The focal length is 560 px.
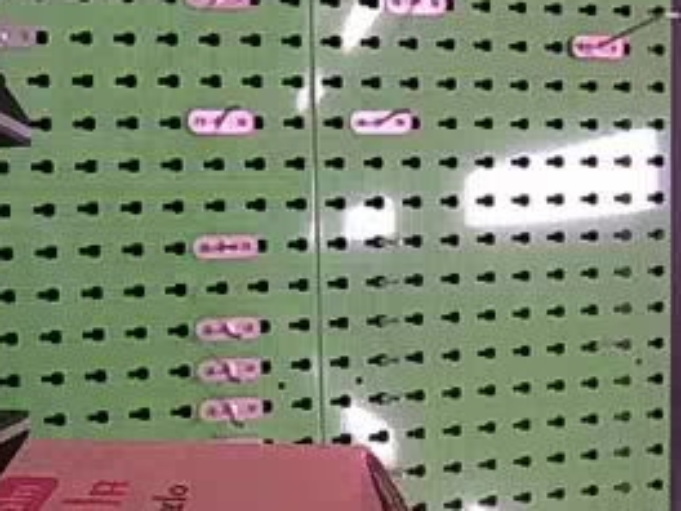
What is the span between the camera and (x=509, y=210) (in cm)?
75.8

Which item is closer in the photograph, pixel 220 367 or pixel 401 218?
pixel 220 367

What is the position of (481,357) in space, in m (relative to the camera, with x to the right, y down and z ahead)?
(0.181, 0.134, 0.755)

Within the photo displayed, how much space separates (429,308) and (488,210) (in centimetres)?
14.8

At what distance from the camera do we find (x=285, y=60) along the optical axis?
26.87 inches

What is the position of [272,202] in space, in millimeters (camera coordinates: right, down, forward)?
(-85, -65, 682)

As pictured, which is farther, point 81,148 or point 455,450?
point 455,450

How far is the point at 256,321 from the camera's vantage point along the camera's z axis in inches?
26.79

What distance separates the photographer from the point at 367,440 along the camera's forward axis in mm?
721

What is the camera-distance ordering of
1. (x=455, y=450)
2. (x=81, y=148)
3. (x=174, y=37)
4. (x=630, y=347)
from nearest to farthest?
(x=81, y=148) → (x=174, y=37) → (x=455, y=450) → (x=630, y=347)

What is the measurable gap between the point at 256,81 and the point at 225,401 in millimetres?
402

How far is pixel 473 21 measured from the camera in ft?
2.430

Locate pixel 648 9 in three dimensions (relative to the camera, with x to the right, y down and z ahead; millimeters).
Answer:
(400, -323, 800)

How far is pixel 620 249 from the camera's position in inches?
31.39

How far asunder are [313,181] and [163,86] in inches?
8.35

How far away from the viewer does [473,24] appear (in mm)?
741

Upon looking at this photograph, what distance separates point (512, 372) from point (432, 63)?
1.360ft

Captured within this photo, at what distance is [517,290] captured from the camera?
764mm

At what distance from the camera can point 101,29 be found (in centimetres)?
62.8

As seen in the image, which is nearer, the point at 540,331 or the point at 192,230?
the point at 192,230

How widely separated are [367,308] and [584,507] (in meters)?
0.417

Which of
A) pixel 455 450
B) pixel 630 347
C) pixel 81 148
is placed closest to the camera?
pixel 81 148

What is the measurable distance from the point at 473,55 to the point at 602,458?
0.567 m
